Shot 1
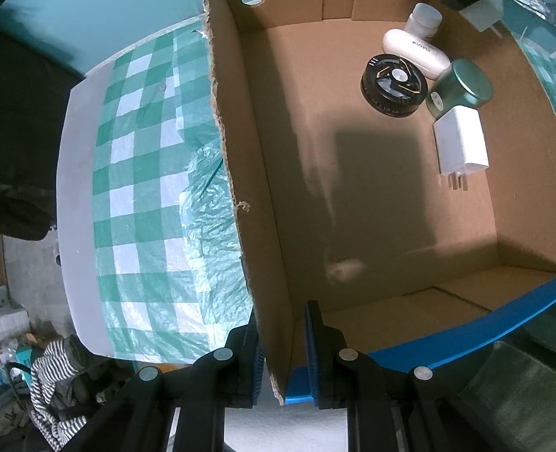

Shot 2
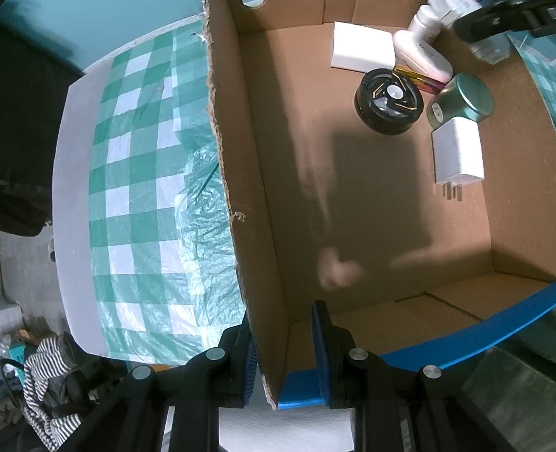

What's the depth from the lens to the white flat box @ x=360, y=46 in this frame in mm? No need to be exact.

168

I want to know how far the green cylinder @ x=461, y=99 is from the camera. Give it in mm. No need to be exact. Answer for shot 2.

133

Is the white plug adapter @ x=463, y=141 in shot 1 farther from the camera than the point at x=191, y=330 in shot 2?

No

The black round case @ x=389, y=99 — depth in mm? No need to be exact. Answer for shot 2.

165

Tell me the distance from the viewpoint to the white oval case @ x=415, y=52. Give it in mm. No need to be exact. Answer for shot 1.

164

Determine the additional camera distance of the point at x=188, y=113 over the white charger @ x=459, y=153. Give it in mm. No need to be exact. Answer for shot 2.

65

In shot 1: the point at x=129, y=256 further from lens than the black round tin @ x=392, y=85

Yes

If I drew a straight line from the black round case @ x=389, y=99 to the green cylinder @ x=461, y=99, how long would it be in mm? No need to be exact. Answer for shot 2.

61

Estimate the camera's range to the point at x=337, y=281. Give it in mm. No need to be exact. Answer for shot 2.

190

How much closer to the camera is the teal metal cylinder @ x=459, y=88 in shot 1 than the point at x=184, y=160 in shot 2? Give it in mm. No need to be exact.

76

